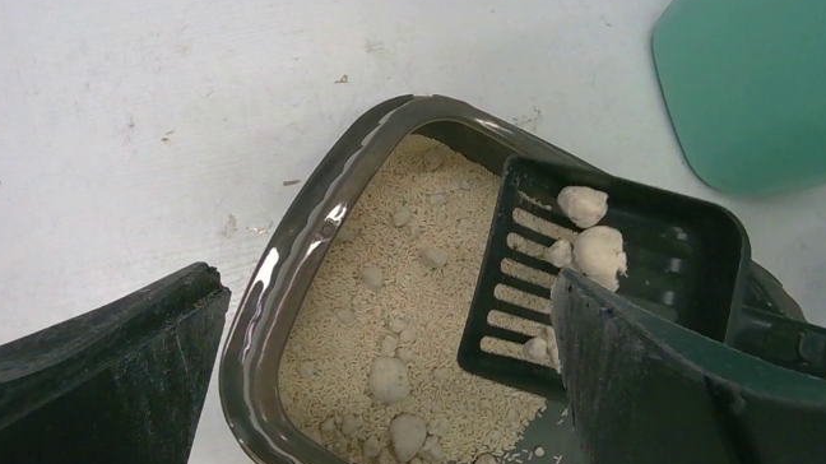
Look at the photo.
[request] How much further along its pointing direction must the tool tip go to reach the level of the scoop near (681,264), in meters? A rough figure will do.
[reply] 0.06 meters.
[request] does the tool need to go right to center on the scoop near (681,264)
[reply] yes
